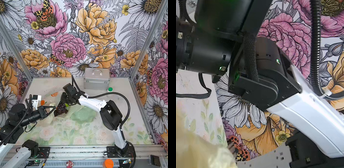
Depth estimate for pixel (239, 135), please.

869 millimeters

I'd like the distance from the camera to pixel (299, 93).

232 millimeters

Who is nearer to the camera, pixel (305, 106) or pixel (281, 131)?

pixel (305, 106)

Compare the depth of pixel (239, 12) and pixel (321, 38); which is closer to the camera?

pixel (239, 12)

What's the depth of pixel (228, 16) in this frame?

149 millimeters

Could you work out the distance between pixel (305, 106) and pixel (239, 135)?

673 millimeters

